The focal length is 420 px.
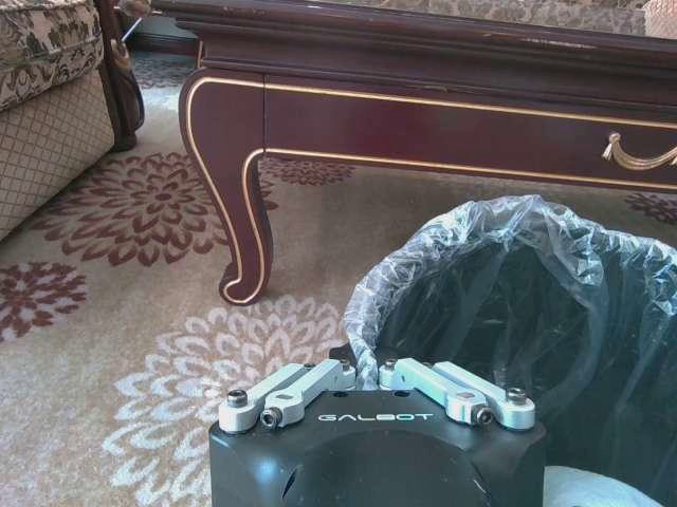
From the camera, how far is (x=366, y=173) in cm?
132.1

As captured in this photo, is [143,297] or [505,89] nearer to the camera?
[505,89]

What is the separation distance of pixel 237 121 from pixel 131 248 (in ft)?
1.541

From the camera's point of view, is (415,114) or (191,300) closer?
(415,114)

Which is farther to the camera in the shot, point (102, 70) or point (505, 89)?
point (102, 70)

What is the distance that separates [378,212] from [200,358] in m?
0.626

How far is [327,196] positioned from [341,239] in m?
0.215

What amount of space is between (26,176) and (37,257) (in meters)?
0.169

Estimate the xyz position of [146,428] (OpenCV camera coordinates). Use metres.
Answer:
(-0.271, 0.236, 0.578)

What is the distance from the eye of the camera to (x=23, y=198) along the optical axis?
0.851m

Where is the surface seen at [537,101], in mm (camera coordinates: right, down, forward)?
(269, -216, 565)

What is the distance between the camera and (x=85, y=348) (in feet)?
2.222

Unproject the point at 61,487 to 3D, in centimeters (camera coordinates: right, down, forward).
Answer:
(-34.2, 28.0, 50.7)

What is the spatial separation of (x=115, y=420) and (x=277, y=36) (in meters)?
0.560

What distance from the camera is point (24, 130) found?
83.2 centimetres

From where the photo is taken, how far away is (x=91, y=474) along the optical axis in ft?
1.713

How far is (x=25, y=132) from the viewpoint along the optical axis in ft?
2.741

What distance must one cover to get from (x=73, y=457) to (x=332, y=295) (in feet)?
1.593

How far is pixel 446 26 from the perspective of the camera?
483 millimetres

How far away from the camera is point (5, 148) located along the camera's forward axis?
0.786 meters

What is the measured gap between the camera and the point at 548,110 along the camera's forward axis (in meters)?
0.571

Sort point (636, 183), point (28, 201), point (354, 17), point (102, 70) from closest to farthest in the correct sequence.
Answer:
1. point (354, 17)
2. point (636, 183)
3. point (28, 201)
4. point (102, 70)

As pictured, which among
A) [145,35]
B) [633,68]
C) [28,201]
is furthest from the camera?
[145,35]
